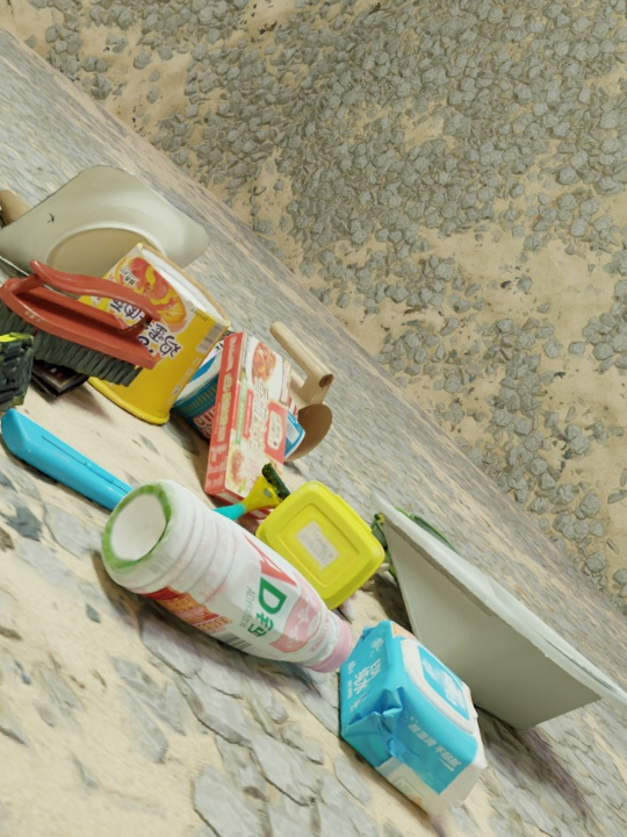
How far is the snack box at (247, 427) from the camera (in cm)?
93.9
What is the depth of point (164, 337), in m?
0.89
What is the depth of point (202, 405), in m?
0.97
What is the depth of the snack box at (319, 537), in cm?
87.4
